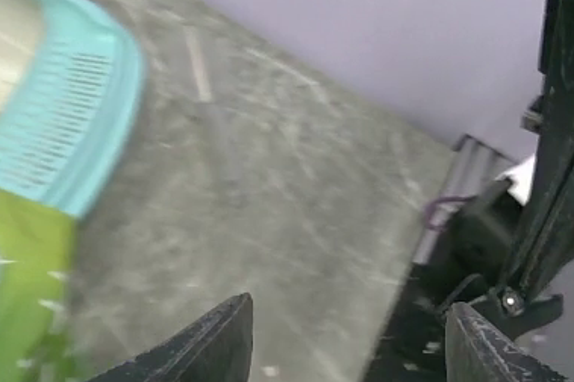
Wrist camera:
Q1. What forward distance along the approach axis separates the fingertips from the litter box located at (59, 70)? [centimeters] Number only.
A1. 32.4

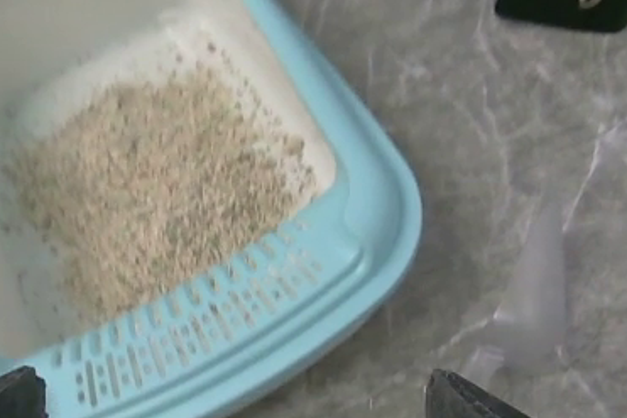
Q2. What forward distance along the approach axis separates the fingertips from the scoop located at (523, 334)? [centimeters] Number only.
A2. 19.0

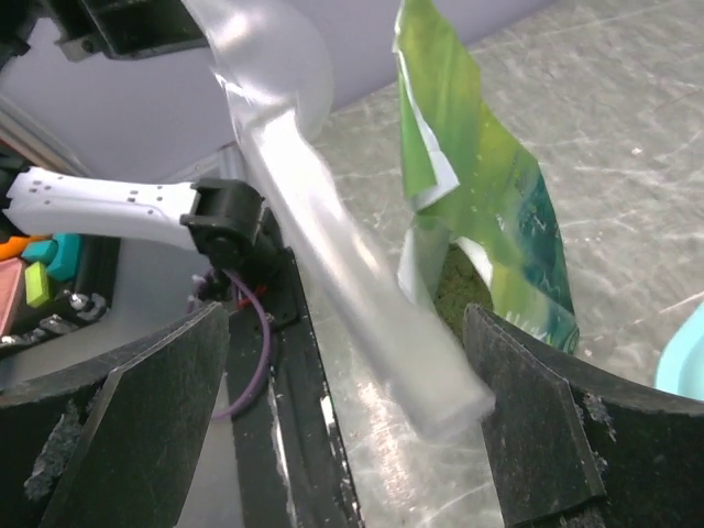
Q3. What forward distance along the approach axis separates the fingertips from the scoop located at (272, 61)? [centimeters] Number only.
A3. 6.3

